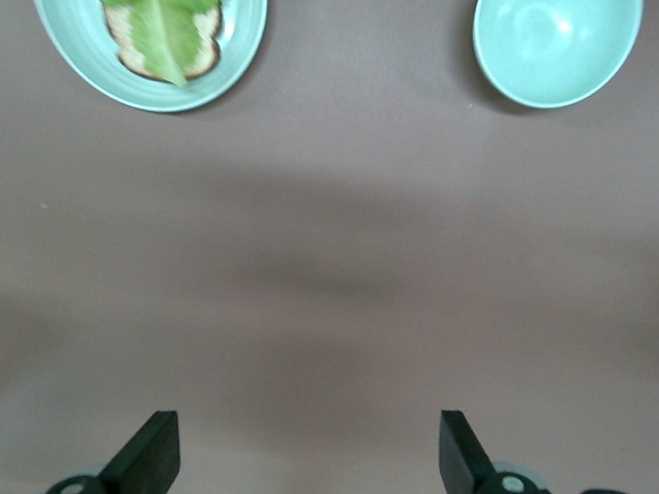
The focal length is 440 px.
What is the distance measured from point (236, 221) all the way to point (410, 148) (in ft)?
0.63

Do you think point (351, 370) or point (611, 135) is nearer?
point (611, 135)

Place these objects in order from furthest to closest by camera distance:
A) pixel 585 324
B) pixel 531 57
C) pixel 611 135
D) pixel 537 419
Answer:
pixel 537 419 > pixel 585 324 > pixel 611 135 > pixel 531 57

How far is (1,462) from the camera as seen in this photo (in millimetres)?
565

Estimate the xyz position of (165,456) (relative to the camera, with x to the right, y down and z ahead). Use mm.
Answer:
(-52, 66, 139)

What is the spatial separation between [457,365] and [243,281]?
262 mm

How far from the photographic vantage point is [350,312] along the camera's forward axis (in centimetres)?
48.9

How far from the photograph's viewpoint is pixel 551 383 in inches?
20.16

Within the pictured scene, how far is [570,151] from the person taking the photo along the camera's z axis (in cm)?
43.5

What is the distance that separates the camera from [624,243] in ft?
1.51

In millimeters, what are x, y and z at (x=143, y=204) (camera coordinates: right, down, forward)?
(-193, -44, 462)

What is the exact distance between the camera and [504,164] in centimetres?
44.0

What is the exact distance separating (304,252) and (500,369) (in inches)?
10.49

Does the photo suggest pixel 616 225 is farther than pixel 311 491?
No

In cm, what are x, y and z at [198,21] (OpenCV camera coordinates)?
(-11.8, -20.3, 40.0)

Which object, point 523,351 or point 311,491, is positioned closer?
point 523,351

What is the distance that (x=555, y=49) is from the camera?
392 millimetres

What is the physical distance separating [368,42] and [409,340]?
313 millimetres

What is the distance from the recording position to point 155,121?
0.44 metres

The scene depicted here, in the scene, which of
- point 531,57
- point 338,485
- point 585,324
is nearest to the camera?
point 531,57

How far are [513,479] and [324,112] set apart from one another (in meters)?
0.38

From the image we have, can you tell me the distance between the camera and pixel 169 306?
1.622 feet

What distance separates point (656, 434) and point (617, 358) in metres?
0.13
